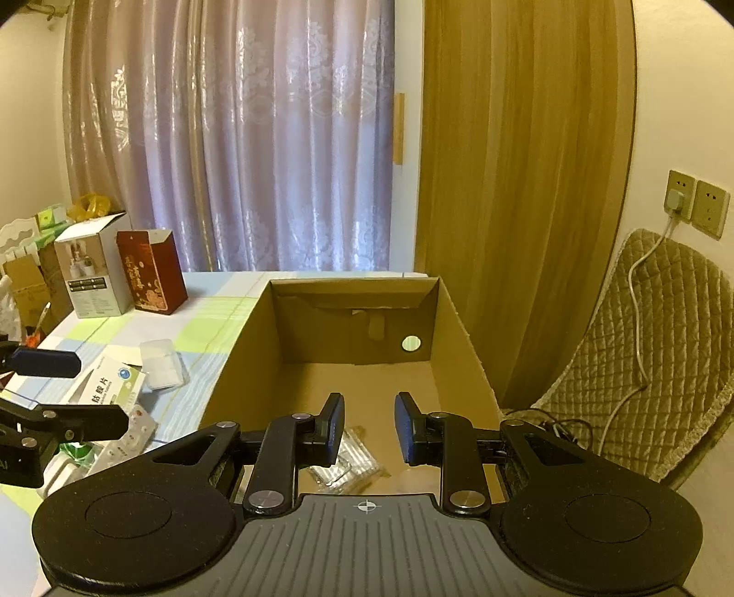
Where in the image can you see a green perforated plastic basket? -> I don't see the green perforated plastic basket anywhere in the frame.
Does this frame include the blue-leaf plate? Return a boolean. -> false
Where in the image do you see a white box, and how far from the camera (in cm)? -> column 93, row 271, 51.0 centimeters
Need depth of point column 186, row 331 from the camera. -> 53.6 centimeters
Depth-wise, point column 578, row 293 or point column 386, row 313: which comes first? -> point column 386, row 313
